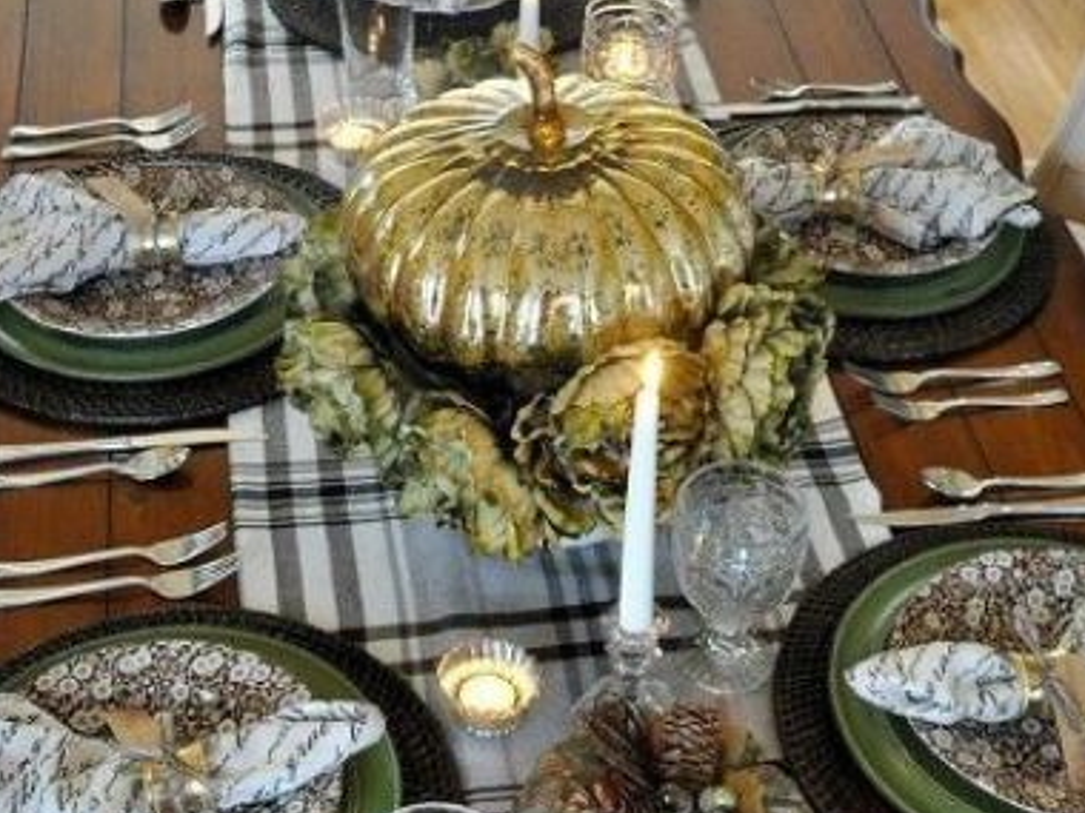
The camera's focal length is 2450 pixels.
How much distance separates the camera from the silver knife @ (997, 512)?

The depth is 1719 mm.

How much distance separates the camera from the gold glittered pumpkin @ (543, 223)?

The depth is 1511 mm.

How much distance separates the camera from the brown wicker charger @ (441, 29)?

The depth is 2110 mm.

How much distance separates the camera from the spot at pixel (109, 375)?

The depth is 1751 mm.

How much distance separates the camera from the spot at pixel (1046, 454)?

The depth is 1775 mm.

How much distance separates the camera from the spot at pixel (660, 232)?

The depth is 1528 mm.

